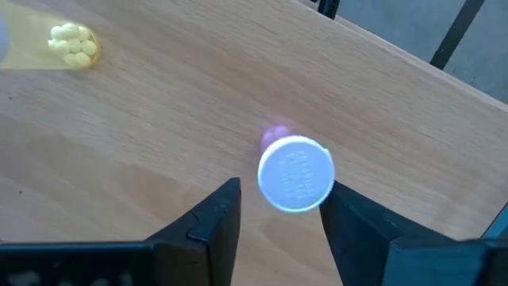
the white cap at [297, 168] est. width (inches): 1.0
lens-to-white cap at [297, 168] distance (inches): 3.5
